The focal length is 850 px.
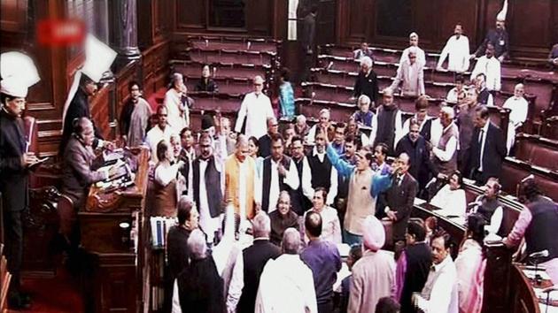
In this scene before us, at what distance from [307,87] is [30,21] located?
10.2 m

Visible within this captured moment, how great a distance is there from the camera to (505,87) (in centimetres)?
1213

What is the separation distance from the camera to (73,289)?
5.45 meters

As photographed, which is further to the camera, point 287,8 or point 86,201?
point 287,8

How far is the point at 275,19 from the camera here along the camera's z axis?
1583cm

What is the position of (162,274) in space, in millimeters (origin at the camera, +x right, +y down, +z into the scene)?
(-819, 831, 5965)

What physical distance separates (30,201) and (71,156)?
0.46 meters

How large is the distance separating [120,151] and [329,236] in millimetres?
1871

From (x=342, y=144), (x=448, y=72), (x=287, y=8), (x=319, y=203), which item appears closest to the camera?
(x=319, y=203)

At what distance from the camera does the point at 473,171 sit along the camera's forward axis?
28.3 feet

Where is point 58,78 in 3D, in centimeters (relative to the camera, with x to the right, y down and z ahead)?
(-197, -70, 760)

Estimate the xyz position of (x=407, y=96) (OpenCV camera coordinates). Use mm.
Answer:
(1705, -791, 11227)

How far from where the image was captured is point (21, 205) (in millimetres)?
4621

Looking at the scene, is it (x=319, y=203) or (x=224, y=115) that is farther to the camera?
(x=224, y=115)

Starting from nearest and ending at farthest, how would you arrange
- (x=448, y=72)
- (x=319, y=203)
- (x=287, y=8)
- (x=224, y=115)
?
1. (x=319, y=203)
2. (x=224, y=115)
3. (x=448, y=72)
4. (x=287, y=8)

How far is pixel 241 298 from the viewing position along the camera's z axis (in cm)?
557

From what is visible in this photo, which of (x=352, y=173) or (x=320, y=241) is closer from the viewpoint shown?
(x=320, y=241)

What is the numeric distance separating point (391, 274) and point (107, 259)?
178 cm

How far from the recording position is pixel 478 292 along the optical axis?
5566 mm

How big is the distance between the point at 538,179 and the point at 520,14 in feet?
25.9

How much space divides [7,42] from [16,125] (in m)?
1.88

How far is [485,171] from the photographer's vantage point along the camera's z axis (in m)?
8.46

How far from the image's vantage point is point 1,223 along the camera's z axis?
125 inches
